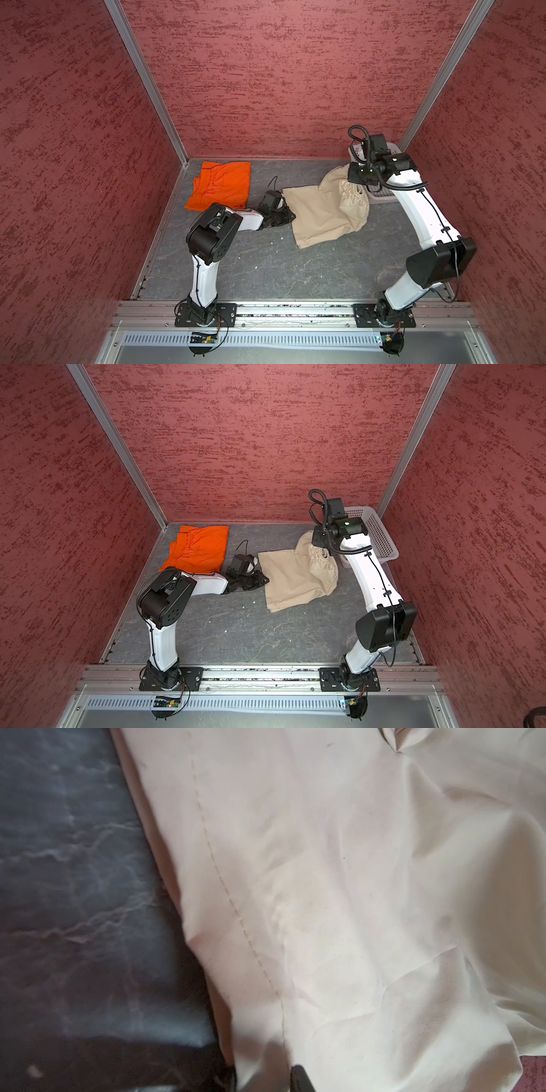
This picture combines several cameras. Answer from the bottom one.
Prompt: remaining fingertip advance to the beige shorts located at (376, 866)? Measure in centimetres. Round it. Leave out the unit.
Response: 9

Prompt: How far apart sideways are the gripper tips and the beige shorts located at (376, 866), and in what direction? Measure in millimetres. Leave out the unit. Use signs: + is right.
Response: +68

